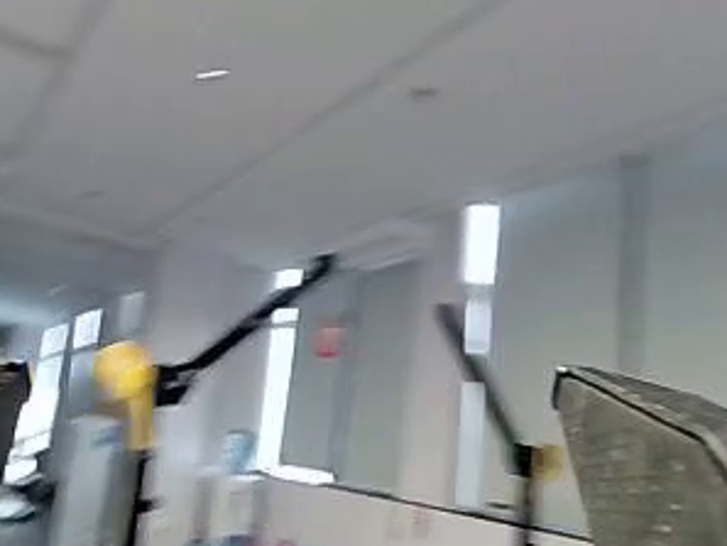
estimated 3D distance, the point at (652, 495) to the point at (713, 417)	0.01 meters
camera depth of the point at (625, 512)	0.09 meters
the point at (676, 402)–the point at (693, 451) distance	0.01 meters
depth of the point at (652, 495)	0.08 meters
